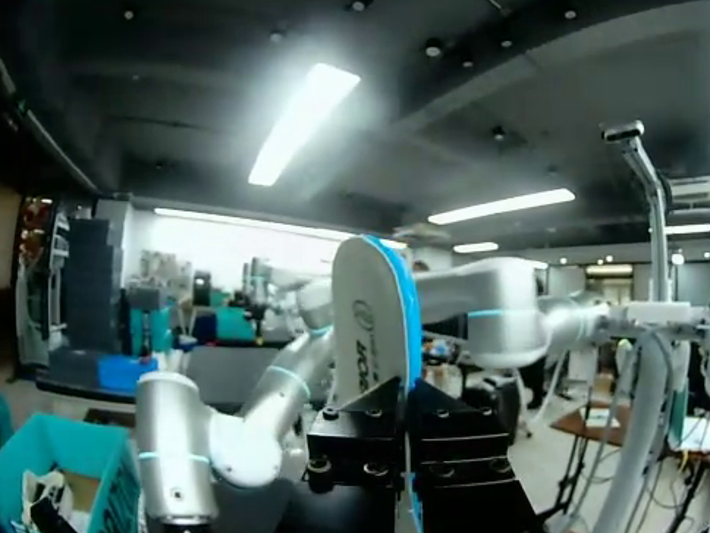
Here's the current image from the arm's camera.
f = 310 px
shallower of the spot at pixel x=515, y=391 and the spot at pixel x=434, y=257: The spot at pixel x=515, y=391.
the spot at pixel x=602, y=237 depth value: 12.3 feet.
far object the spot at pixel x=558, y=344 vs the spot at pixel x=187, y=169: The spot at pixel x=187, y=169.
nearer item, the spot at pixel x=492, y=66 vs the spot at pixel x=448, y=128: The spot at pixel x=492, y=66.
